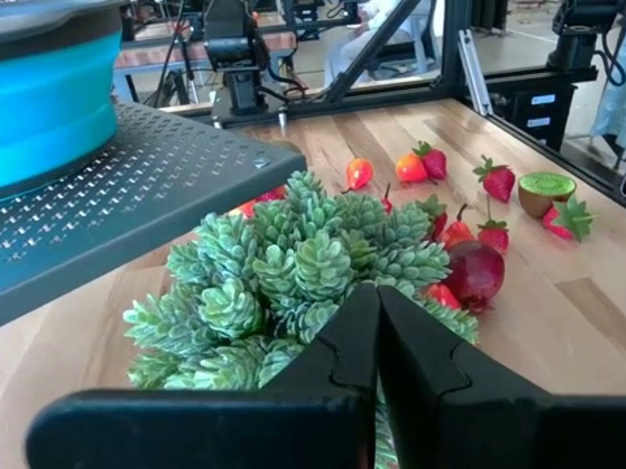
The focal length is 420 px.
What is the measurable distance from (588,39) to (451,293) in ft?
2.59

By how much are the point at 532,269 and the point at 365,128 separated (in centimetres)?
42.3

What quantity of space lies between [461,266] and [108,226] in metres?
0.24

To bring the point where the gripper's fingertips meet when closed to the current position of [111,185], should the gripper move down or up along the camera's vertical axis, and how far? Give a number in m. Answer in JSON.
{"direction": "up", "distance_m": 0.048}

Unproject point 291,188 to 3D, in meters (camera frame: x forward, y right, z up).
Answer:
(0.217, -0.011, 0.024)

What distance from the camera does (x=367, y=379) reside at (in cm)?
6.1

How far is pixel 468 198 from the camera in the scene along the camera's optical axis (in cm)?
47.6

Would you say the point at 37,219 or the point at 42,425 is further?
the point at 37,219

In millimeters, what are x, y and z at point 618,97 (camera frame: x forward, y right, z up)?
(2616, 1991, 896)

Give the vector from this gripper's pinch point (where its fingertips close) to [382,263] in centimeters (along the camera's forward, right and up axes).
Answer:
(6.7, 1.3, 0.8)

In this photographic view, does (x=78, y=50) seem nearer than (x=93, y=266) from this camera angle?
No

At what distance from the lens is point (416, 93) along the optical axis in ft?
2.68

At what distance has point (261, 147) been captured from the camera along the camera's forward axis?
0.27 metres

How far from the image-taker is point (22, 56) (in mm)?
190

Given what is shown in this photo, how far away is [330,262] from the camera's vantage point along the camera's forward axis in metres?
0.15

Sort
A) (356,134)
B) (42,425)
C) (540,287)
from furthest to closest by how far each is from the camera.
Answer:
(356,134) > (540,287) > (42,425)

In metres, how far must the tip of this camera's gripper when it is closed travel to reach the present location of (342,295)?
0.05

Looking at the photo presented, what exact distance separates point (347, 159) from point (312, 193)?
428mm

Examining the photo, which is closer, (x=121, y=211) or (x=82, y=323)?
(x=121, y=211)

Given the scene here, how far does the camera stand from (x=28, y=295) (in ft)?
0.56

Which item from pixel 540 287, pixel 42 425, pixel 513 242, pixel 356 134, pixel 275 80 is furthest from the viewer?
pixel 275 80

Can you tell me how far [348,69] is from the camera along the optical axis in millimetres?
792

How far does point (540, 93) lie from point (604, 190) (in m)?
0.48

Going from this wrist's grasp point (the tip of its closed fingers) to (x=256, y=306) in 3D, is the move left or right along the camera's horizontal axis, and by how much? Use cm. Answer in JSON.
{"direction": "left", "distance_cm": 3.9}

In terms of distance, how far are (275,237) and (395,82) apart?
783mm

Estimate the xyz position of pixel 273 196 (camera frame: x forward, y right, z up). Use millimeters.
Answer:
(249, -23, 22)

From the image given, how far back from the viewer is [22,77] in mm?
196
